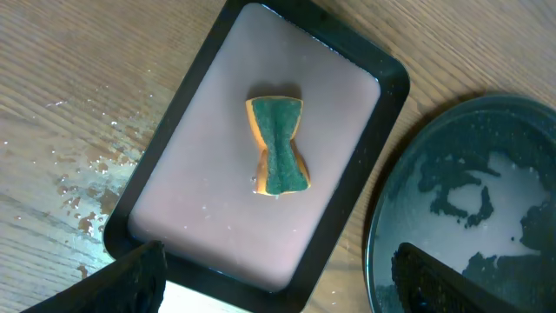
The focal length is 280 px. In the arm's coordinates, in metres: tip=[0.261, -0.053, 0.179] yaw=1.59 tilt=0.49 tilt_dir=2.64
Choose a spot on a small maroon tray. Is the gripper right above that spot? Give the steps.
Small maroon tray: pixel (218, 175)
Where the gripper would land: (230, 185)
Offset right in the image ≈ -0.011 m
Offset up in the image ≈ 0.010 m
Image right, in the arm's axes = (cos(yaw), sin(yaw)) = (cos(1.59), sin(1.59)) = (-0.019, 1.000)
Image up, in the arm's axes = (-sin(yaw), cos(yaw)) = (-1.000, -0.019)
Move = offset right × image right + offset up × image up = -0.011 × (-0.019, 1.000) + 0.010 × (-1.000, -0.019) = (-0.010, -0.011) m
New position = tip + move = (0.261, -0.053) + (-0.010, -0.011) = (0.251, -0.064) m
Distance to move = √((-0.010)² + (-0.011)²) = 0.015 m
Lined up (within 0.02 m)? 0.015 < 0.02, so yes
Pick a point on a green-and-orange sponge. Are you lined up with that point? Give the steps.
Green-and-orange sponge: pixel (278, 144)
Where the gripper would land: (230, 185)
Offset right in the image ≈ 0.041 m
Offset up in the image ≈ 0.040 m
Image right, in the arm's axes = (cos(yaw), sin(yaw)) = (cos(1.59), sin(1.59)) = (-0.019, 1.000)
Image up, in the arm's axes = (-sin(yaw), cos(yaw)) = (-1.000, -0.019)
Move = offset right × image right + offset up × image up = 0.041 × (-0.019, 1.000) + 0.040 × (-1.000, -0.019) = (-0.041, 0.040) m
New position = tip + move = (0.261, -0.053) + (-0.041, 0.040) = (0.220, -0.013) m
Distance to move = √((-0.041)² + 0.040²) = 0.057 m
Lined up (within 0.02 m)? 0.057 ≥ 0.02, so no
